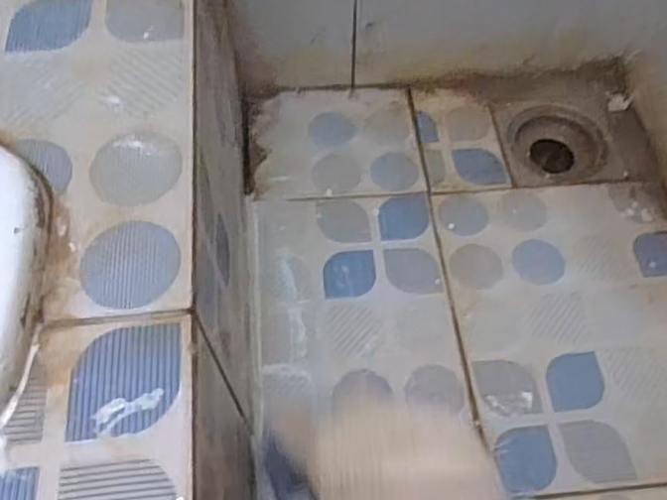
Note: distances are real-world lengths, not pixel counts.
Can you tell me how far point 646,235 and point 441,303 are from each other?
0.19m

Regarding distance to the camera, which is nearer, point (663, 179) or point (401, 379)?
point (401, 379)

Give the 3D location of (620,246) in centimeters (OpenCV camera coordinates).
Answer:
(23.2, -0.3, 54.6)

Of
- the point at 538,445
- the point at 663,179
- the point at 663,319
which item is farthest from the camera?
the point at 663,179

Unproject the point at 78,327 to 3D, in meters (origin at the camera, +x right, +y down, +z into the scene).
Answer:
(-0.099, 0.030, 0.264)

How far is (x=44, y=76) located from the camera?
33.5 centimetres

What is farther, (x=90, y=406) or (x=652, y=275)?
(x=652, y=275)

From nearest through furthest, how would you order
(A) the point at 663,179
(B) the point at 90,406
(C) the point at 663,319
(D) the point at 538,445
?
1. (B) the point at 90,406
2. (D) the point at 538,445
3. (C) the point at 663,319
4. (A) the point at 663,179

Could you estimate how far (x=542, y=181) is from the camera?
587mm

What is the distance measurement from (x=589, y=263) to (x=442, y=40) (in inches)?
9.51

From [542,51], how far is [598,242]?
0.623ft

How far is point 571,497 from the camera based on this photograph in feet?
1.44

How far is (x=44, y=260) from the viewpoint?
0.924ft

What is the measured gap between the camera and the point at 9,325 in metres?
0.25

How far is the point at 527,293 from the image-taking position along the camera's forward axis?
519mm

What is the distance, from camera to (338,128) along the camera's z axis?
60.2 cm

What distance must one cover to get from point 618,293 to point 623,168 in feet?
0.43

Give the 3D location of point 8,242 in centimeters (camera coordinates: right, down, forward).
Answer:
(-12.9, -0.3, 26.8)

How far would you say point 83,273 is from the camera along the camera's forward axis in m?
0.28

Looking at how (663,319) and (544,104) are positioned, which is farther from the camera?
(544,104)

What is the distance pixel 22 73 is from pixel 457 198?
13.67 inches

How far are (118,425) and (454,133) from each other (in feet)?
1.43

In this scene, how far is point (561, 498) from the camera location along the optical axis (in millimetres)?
437
